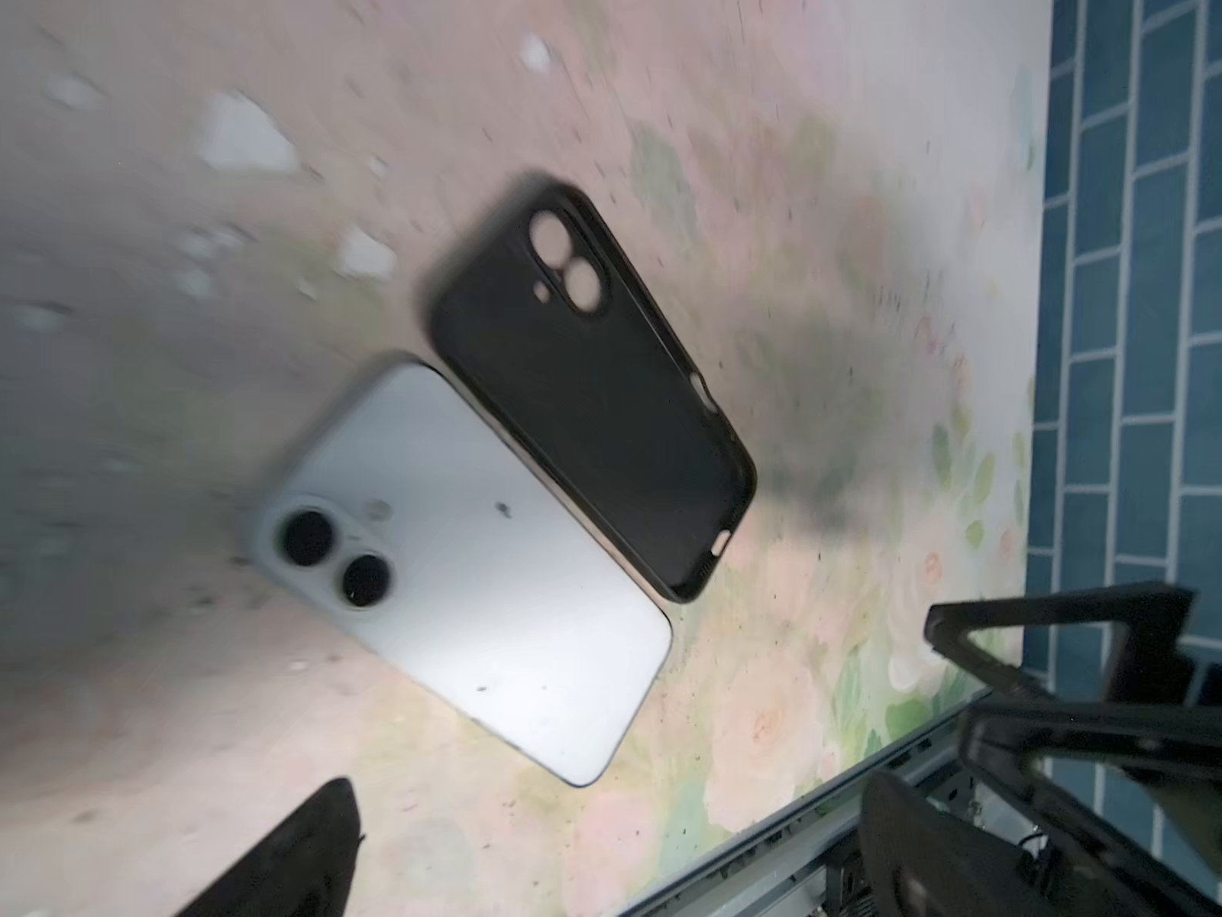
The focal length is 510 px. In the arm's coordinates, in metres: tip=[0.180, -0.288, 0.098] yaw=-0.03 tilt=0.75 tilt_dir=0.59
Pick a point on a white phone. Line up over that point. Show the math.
White phone: at (415, 533)
Going straight down, the gripper lands at: (432, 658)
Offset right in the image ≈ -0.004 m
Offset up in the image ≈ 0.038 m
Image right, in the arm's axes = (cos(yaw), sin(yaw)) = (cos(-0.03), sin(-0.03)) = (1.000, -0.030)
Image up, in the arm's axes = (-sin(yaw), cos(yaw)) = (0.030, 1.000)
Move = offset right × image right + offset up × image up = -0.004 × (1.000, -0.030) + 0.038 × (0.030, 1.000) = (-0.003, 0.038) m
New position = tip + move = (0.180, -0.288) + (-0.003, 0.038) = (0.177, -0.250) m
Length of the move = √((-0.003)² + 0.038²) = 0.038 m
Lined up before moving (within 0.02 m)? 0.038 ≥ 0.02, so no
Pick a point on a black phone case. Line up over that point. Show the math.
Black phone case: at (583, 380)
Going straight down, the gripper lands at: (432, 658)
Offset right in the image ≈ 0.058 m
Offset up in the image ≈ 0.087 m
Image right, in the arm's axes = (cos(yaw), sin(yaw)) = (cos(-0.03), sin(-0.03)) = (1.000, -0.030)
Image up, in the arm's axes = (-sin(yaw), cos(yaw)) = (0.030, 1.000)
Move = offset right × image right + offset up × image up = 0.058 × (1.000, -0.030) + 0.087 × (0.030, 1.000) = (0.061, 0.085) m
New position = tip + move = (0.180, -0.288) + (0.061, 0.085) = (0.241, -0.203) m
Length of the move = √(0.061² + 0.085²) = 0.105 m
Lined up before moving (within 0.02 m)? 0.105 ≥ 0.02, so no
